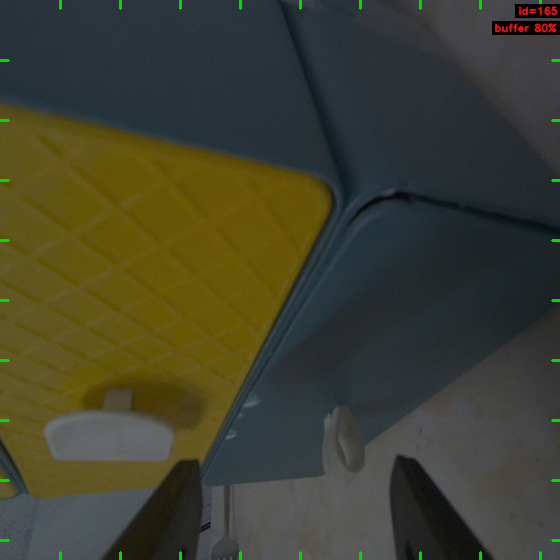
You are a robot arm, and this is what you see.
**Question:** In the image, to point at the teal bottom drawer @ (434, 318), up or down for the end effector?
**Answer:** Up.

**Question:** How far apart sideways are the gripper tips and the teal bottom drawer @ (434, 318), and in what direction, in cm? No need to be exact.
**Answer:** 4 cm to the right.

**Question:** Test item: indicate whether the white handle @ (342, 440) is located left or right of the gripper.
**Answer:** Right.

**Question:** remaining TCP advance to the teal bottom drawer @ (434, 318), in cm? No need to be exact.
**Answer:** 2 cm.

